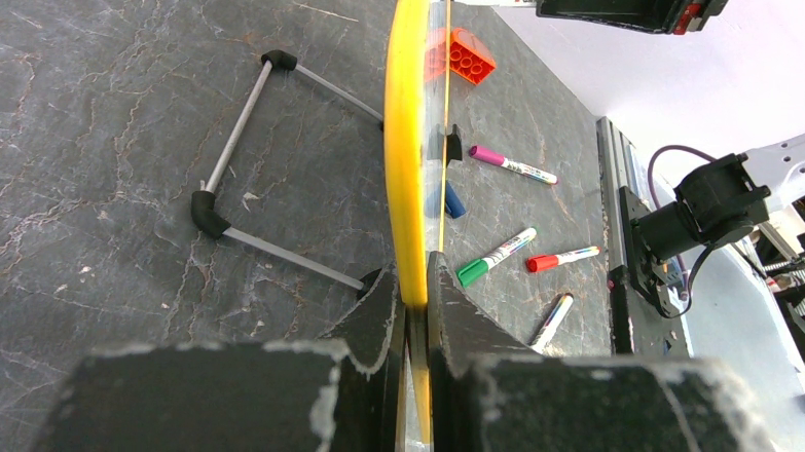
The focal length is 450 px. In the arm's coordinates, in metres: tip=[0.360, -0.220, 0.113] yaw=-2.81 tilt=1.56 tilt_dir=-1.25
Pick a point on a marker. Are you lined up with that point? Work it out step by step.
Marker: pixel (479, 266)
Going straight down, the gripper lands at: (293, 356)
Gap right in the picture ~ 0.128 m
Gap up in the picture ~ 0.095 m
Picture right, in the arm's axes = (cos(yaw), sin(yaw)) = (cos(-2.81), sin(-2.81)) = (-0.946, -0.326)
Picture up, in the arm's axes = (-sin(yaw), cos(yaw)) = (0.326, -0.946)
Move = gap right * picture right + gap up * picture up = 0.128 * (-0.946, -0.326) + 0.095 * (0.326, -0.946) = (-0.090, -0.132) m
New position = tip + move = (0.360, -0.220) + (-0.090, -0.132) = (0.270, -0.352) m
Length of the move = sqrt((-0.090)**2 + (-0.132)**2) = 0.160 m
Lined up (within 0.02 m)? 0.160 >= 0.02, so no
